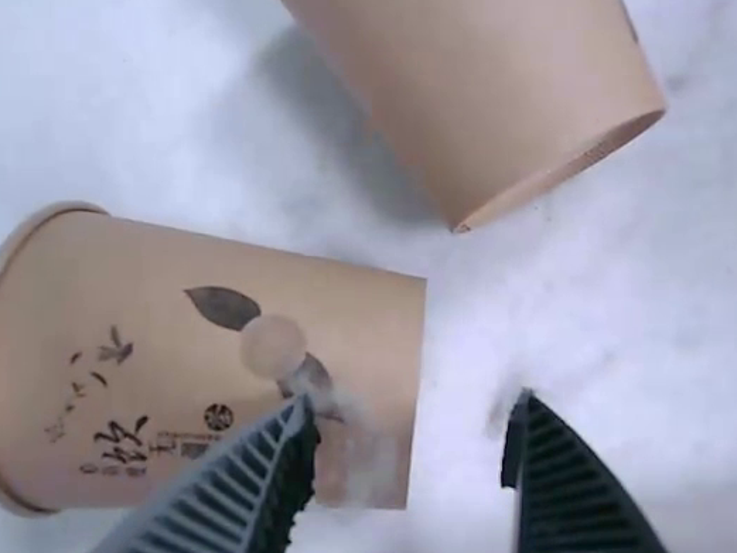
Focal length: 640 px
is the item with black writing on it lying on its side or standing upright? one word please side
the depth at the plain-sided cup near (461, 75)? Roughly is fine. 12 centimetres.
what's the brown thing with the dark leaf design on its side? a paper cup
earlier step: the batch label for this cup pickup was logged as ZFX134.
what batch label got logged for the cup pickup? ZFX134
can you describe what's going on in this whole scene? two brown paper cups are lying on a whitish surface, one with dark leaf and writing prints and the other showing a plain side. the dark ridged fingers of a gripper reach in from the bottom, with the left one overlapping the printed cup.
